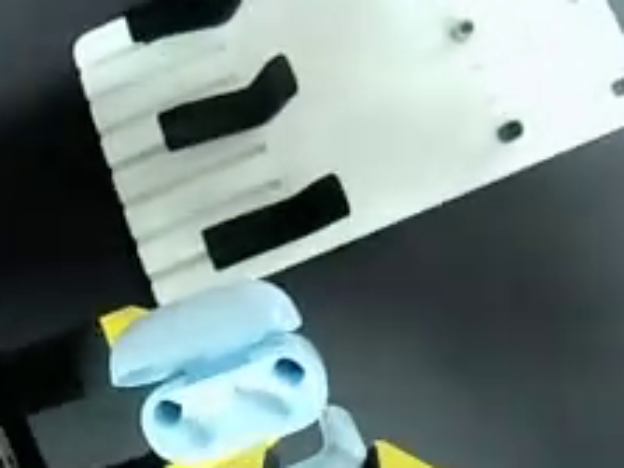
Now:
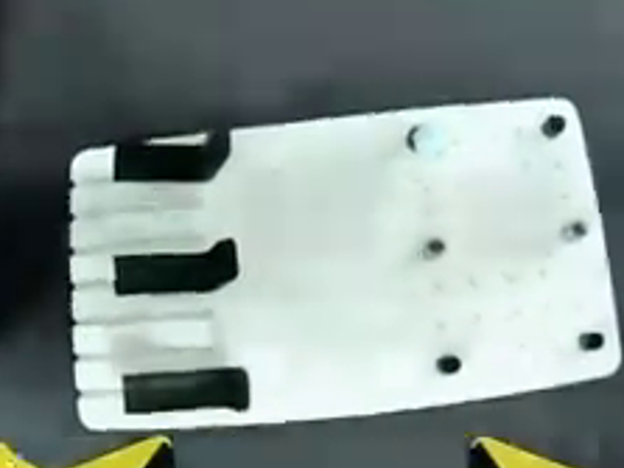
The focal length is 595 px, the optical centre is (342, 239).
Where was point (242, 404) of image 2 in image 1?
[341, 213]
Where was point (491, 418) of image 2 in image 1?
[562, 177]
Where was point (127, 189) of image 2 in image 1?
[142, 55]
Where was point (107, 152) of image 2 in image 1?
[114, 25]
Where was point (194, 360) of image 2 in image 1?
[267, 195]
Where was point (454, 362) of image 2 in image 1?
[516, 127]
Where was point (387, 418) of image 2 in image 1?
[469, 200]
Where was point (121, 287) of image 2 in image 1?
[175, 142]
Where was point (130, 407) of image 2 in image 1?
[218, 263]
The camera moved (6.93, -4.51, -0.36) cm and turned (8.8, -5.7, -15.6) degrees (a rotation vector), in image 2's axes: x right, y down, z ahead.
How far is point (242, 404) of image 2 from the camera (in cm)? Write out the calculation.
Match in image 1: (341, 213)
Lens distortion: too large to triangulate
Estimated depth ~ 26.5 cm
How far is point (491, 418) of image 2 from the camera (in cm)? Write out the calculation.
Match in image 1: (562, 177)
Lens distortion: too large to triangulate
Estimated depth ~ 29.9 cm
